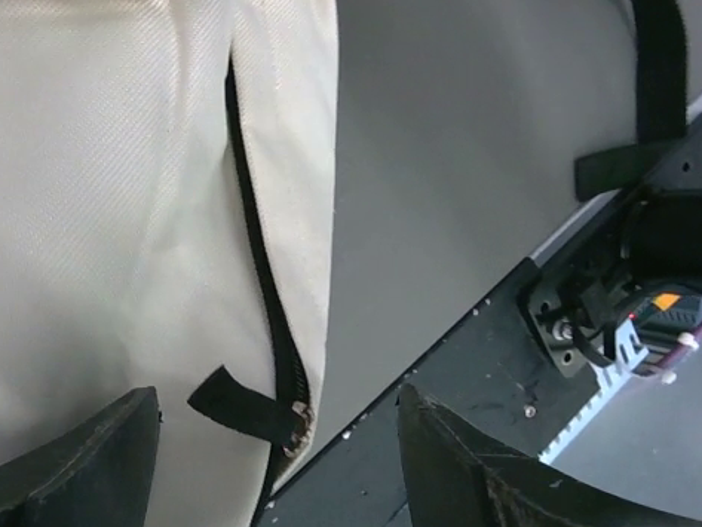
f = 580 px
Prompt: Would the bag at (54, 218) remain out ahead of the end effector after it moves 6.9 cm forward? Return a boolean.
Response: False

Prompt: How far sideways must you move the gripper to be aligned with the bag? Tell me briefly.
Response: Approximately 5.5 cm to the left.

